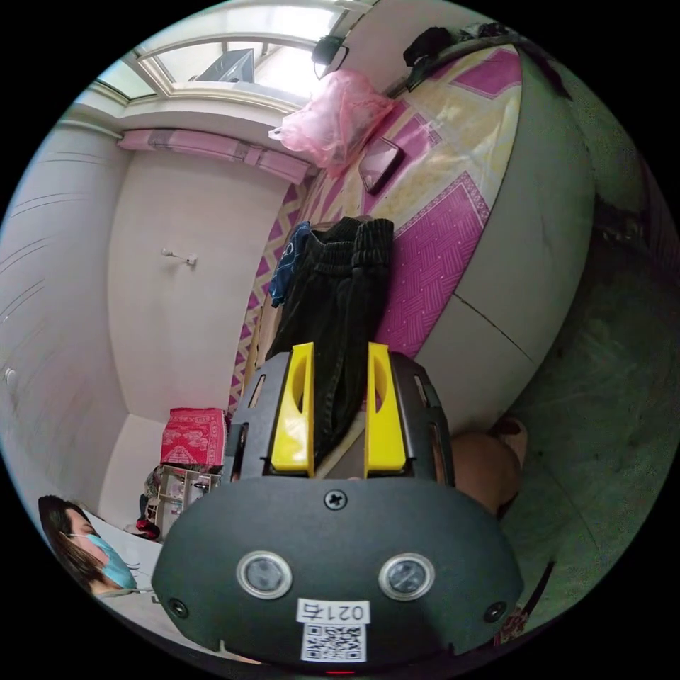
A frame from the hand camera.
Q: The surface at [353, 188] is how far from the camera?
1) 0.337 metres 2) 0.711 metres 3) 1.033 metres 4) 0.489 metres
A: 2
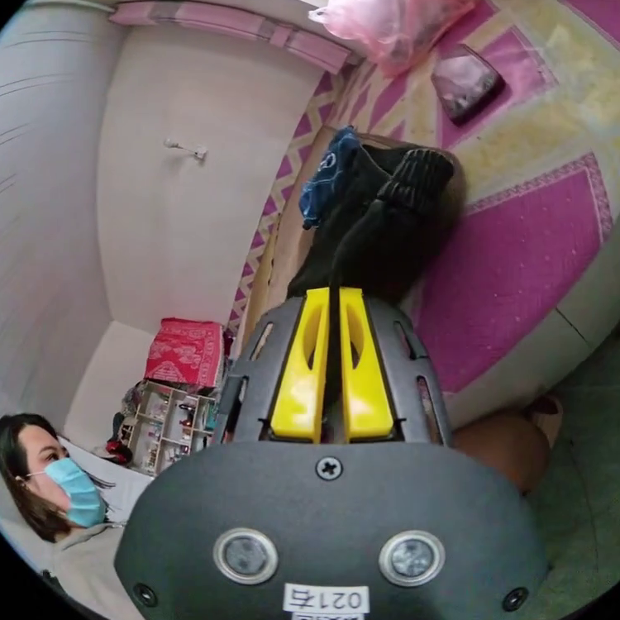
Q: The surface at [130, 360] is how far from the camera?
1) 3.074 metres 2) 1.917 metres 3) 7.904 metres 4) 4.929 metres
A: 4
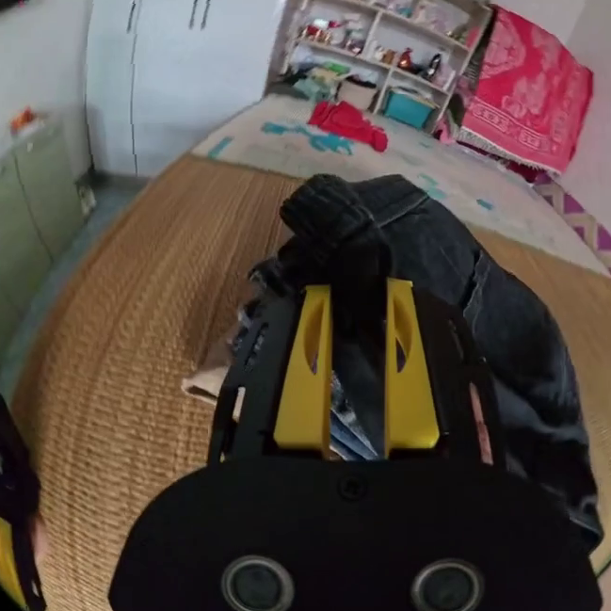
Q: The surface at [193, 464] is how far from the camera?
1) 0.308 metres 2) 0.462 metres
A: 2
